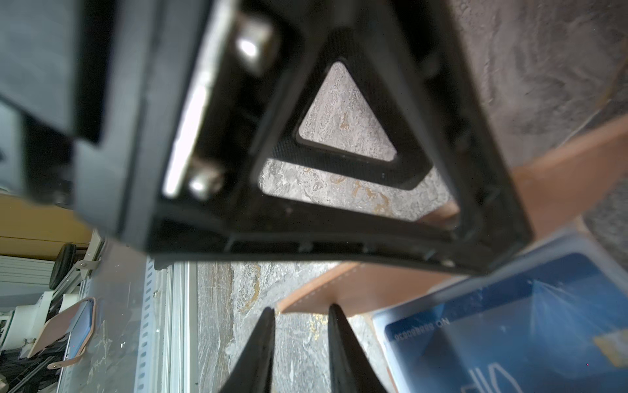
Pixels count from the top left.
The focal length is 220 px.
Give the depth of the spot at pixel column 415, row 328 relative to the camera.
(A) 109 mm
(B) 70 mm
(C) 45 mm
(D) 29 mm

A

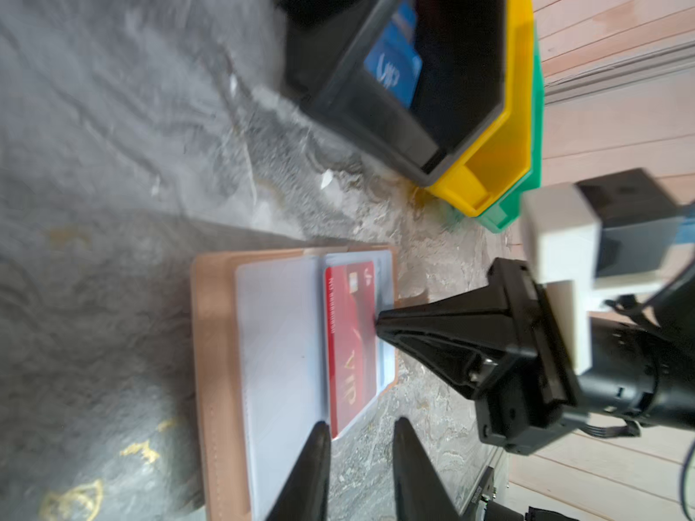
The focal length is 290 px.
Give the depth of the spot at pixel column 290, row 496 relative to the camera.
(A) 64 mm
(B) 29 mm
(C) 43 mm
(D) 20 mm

A

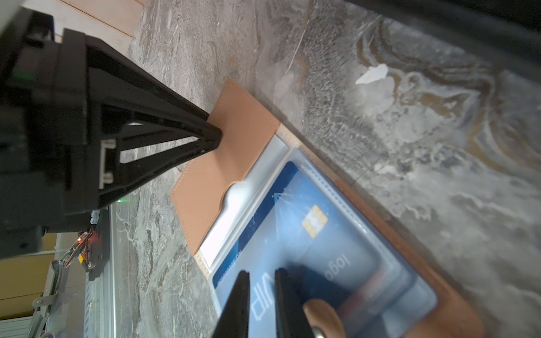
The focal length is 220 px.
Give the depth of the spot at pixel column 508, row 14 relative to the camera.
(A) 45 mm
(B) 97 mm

A

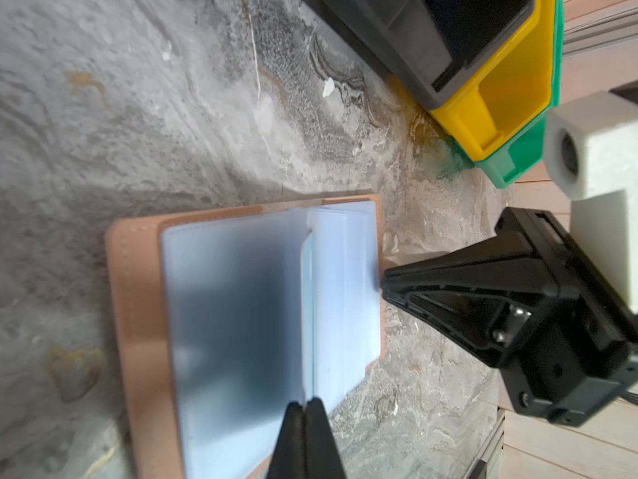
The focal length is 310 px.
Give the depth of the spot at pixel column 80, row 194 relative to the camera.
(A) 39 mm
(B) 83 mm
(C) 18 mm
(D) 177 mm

B

